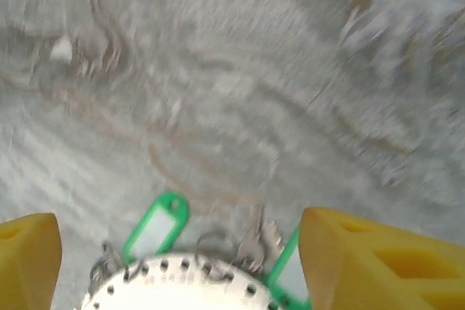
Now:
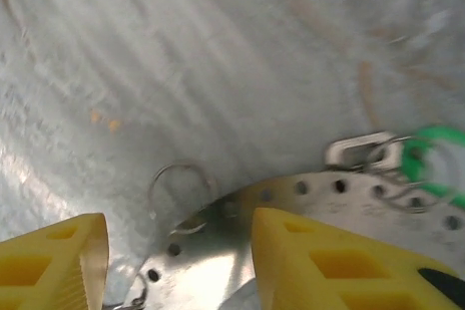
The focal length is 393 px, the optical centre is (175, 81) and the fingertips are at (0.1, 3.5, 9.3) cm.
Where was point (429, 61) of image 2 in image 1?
[180, 129]
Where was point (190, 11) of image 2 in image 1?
[67, 159]
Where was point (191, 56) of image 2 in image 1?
[72, 182]
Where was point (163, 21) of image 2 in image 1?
[56, 170]
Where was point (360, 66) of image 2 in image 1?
[149, 148]
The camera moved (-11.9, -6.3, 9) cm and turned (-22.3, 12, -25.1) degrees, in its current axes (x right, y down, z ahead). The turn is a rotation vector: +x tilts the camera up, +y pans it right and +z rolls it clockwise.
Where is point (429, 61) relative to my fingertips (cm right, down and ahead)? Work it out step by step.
Same point in image 1: (180, 129)
Lens distortion: small
Without the rotation = (180, 129) rotated by (22.3, -12, 25.1) degrees = (110, -44)
Disparity in x = 110 - 429 = -319 px
Pixels from centre = 110 - 175 = -65 px
Depth = (focal length * move right - pixels from centre * move ahead) / disparity = (393 * (-11.9) - (-65) * 9) / (-319) = (-4676.7 - (-585)) / (-319) = -4091.7 / (-319) = 12.8 cm
Right of the camera = (x - centre x) * depth / focal length = (429 - 175) * 12.8 / 393 = 8.3 cm
Down from the camera = (y - centre y) * depth / focal length = (61 - 81) * 12.8 / 393 = -0.7 cm
Offset = (right, down, depth) - fingertips = (8.3, -0.7, 12.8) - (0.1, 3.5, 9.3) = (8.2, -4.2, 3.5) cm
If I closed now, would that point be between the fingertips? no
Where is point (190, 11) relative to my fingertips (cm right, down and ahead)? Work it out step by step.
Same point in image 1: (67, 159)
Lens distortion: small
Without the rotation = (67, 159) rotated by (22.3, -12, 25.1) degrees = (-22, -71)
Disparity in x = -22 - 190 = -212 px
Pixels from centre = -22 - 175 = -197 px
Depth = (focal length * move right - pixels from centre * move ahead) / disparity = (393 * (-11.9) - (-197) * 9) / (-212) = (-4676.7 - (-1773)) / (-212) = -2903.7 / (-212) = 13.7 cm
Right of the camera = (x - centre x) * depth / focal length = (190 - 175) * 13.7 / 393 = 0.5 cm
Down from the camera = (y - centre y) * depth / focal length = (11 - 81) * 13.7 / 393 = -2.4 cm
Offset = (right, down, depth) - fingertips = (0.5, -2.4, 13.7) - (0.1, 3.5, 9.3) = (0.4, -5.9, 4.4) cm
If I closed now, would that point be between the fingertips? no
